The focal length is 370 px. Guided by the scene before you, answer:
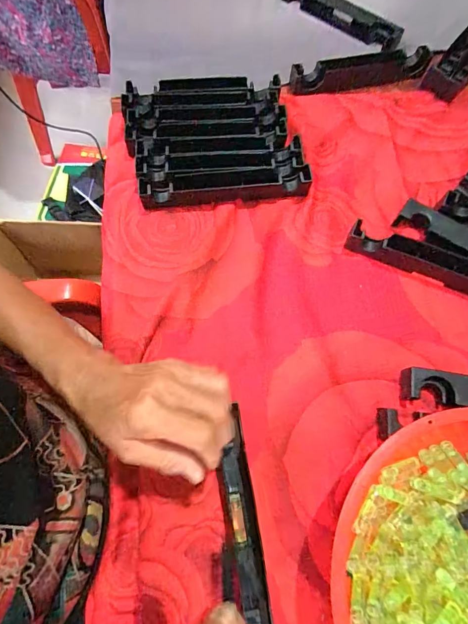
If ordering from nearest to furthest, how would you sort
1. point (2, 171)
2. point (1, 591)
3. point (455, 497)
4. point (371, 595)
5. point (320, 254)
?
point (1, 591), point (371, 595), point (455, 497), point (320, 254), point (2, 171)

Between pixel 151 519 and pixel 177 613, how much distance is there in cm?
7.4

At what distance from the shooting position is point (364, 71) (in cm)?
51.2

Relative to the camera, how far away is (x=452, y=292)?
406 millimetres

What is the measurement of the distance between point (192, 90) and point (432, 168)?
0.32 m

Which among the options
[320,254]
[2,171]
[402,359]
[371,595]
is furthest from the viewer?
[2,171]

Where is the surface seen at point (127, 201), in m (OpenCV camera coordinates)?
(-0.126, -0.130, 0.430)

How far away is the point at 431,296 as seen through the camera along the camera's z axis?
403mm

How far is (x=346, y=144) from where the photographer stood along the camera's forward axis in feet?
1.54

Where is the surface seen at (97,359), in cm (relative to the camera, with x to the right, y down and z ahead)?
(-11.0, 3.8, 29.5)

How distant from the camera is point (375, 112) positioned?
19.59 inches

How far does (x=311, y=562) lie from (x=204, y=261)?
0.30m

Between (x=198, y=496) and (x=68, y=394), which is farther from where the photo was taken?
(x=198, y=496)

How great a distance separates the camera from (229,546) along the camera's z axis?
0.32 metres

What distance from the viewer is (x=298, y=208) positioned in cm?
43.5

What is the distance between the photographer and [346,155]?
46.6 cm

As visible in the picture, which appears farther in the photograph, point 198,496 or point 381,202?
point 381,202

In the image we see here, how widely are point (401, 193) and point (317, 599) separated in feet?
1.43

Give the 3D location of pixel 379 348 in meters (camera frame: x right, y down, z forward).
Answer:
(0.149, 0.037, 0.382)

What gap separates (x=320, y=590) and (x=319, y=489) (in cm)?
7.8

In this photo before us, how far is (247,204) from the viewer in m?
0.44

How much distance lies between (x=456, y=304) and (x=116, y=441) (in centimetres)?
36.6

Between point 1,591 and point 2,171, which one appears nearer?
point 1,591
